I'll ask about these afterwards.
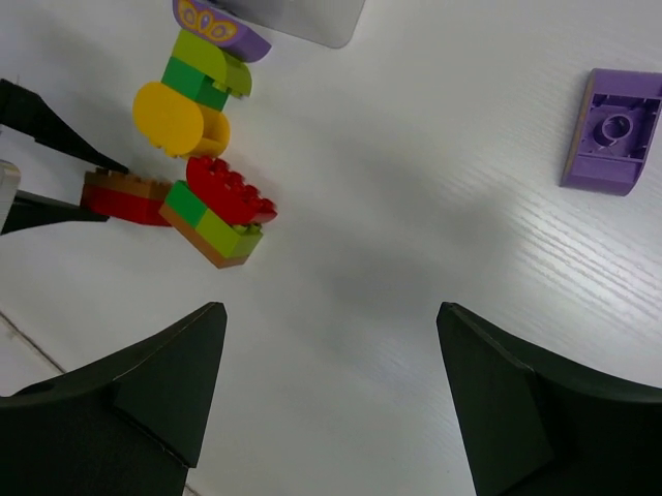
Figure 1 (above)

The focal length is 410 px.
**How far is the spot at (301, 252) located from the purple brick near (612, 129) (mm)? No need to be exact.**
194 mm.

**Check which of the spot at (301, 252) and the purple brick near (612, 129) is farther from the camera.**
The spot at (301, 252).

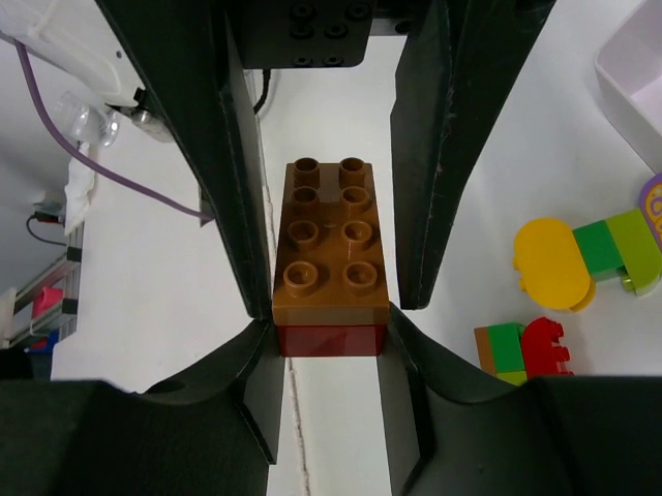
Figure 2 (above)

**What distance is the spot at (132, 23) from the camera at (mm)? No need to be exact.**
68 mm.

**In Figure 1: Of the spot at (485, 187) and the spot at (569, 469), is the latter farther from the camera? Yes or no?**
No.

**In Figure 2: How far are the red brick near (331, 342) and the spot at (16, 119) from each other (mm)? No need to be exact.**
1181 mm.

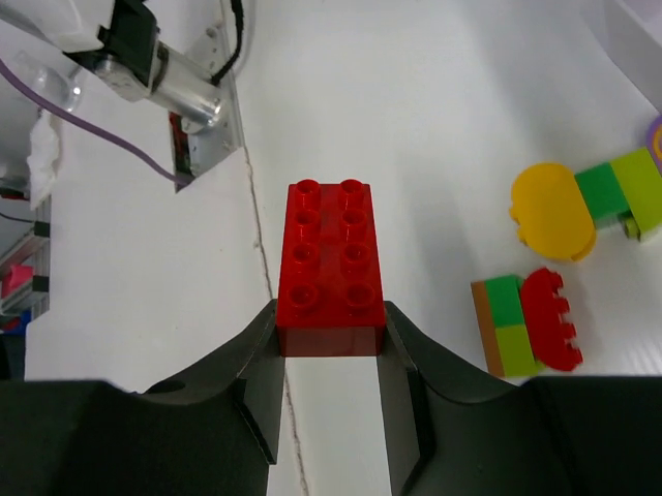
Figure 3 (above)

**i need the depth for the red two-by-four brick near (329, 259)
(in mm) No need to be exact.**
133 mm.

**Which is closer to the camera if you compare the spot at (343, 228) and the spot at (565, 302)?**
The spot at (343, 228).

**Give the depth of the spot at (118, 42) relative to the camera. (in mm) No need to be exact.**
381 mm.

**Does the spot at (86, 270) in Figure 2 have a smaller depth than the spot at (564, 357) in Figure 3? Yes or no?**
No.

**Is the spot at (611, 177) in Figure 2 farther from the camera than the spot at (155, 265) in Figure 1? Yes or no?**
No.

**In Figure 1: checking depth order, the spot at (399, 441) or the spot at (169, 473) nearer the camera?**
The spot at (169, 473).

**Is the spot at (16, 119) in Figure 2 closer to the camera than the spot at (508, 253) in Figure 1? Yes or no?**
No.

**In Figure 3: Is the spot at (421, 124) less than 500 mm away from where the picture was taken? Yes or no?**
Yes.

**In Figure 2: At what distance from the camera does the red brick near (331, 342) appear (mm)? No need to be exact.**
124 mm.

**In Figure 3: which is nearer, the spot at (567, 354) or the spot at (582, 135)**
The spot at (567, 354).

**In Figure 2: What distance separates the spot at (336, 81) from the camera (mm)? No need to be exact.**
473 mm.

